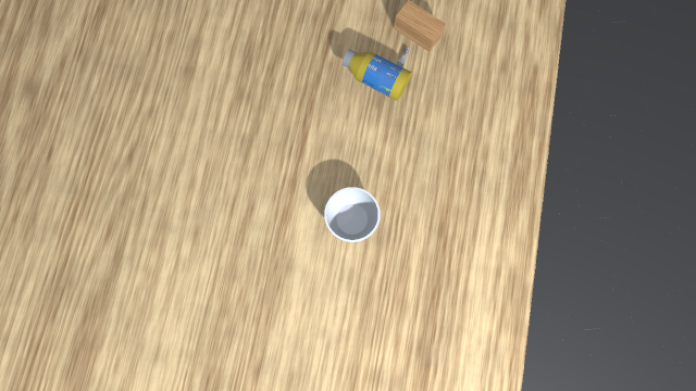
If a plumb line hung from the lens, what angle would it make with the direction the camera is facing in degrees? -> 13°
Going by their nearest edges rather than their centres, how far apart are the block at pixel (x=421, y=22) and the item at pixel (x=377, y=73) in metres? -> 0.065 m
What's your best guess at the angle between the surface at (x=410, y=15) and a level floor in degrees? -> 0°
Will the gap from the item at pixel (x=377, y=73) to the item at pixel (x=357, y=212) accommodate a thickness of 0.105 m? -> yes
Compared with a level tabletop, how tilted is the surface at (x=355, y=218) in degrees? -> 0°
